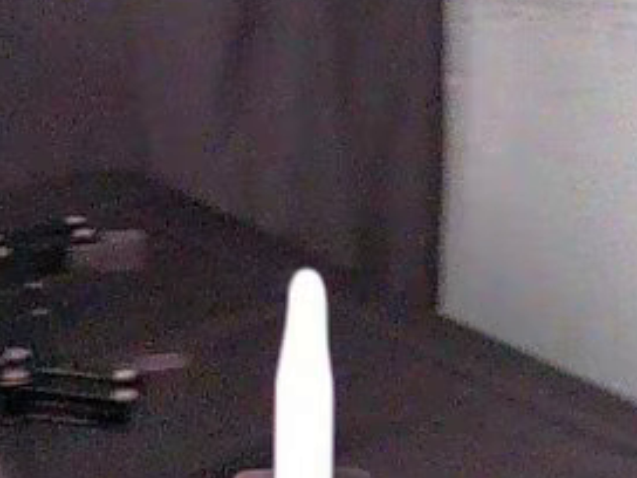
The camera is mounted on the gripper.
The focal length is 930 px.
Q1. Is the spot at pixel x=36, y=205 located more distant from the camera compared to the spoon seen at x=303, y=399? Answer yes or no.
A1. yes

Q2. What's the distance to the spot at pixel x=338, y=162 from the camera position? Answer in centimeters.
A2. I'd say 97.2 centimeters.

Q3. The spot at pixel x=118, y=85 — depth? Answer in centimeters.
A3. Looks like 86.8 centimeters.

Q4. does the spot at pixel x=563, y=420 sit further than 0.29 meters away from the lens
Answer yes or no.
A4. yes

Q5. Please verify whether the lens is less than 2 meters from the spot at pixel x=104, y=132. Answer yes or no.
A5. yes

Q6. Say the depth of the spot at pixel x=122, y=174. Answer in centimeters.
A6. It's 88.6 centimeters away.

